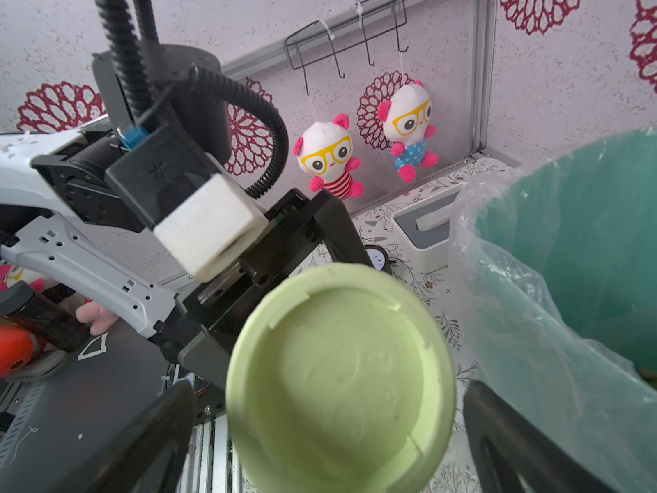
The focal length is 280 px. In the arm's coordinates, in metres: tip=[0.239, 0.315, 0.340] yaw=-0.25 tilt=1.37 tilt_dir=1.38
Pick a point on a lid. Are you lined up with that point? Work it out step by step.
Lid: pixel (341, 385)
Going straight down, the gripper lands at: (332, 398)
Offset right in the image ≈ 0.005 m
Offset up in the image ≈ 0.000 m
Image right, in the arm's axes = (cos(yaw), sin(yaw)) = (cos(-0.25), sin(-0.25)) = (0.969, -0.247)
Image up, in the arm's axes = (-sin(yaw), cos(yaw)) = (0.247, 0.969)
Move = offset right × image right + offset up × image up = 0.005 × (0.969, -0.247) + 0.000 × (0.247, 0.969) = (0.005, -0.001) m
New position = tip + move = (0.239, 0.315) + (0.005, -0.001) = (0.244, 0.314) m
Length of the move = √(0.005² + (-0.001)²) = 0.005 m
Lined up (within 0.02 m)? 0.005 < 0.02, so yes
